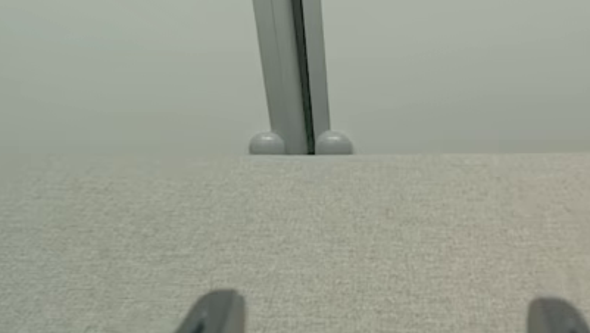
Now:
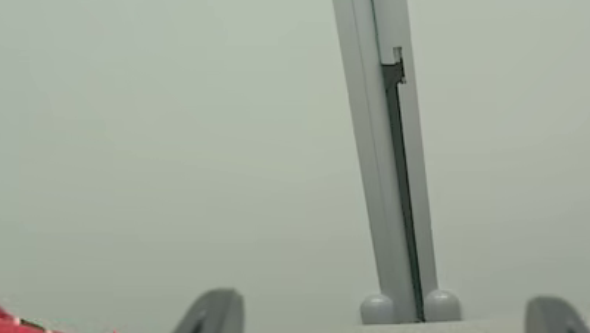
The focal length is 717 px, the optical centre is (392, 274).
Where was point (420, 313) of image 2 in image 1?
[310, 151]
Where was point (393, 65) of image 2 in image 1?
out of view
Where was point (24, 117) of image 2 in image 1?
out of view
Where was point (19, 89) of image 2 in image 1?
out of view
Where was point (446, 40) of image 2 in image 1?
out of view
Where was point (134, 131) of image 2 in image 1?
out of view
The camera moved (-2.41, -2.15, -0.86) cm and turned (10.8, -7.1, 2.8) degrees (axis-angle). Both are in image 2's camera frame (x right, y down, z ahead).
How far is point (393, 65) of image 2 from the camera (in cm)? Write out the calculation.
Same point in image 1: out of view, so can't triangulate
Depth ≈ 68.1 cm
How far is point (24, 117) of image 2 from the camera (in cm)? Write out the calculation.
Same point in image 1: out of view, so can't triangulate
Depth ≈ 75.1 cm
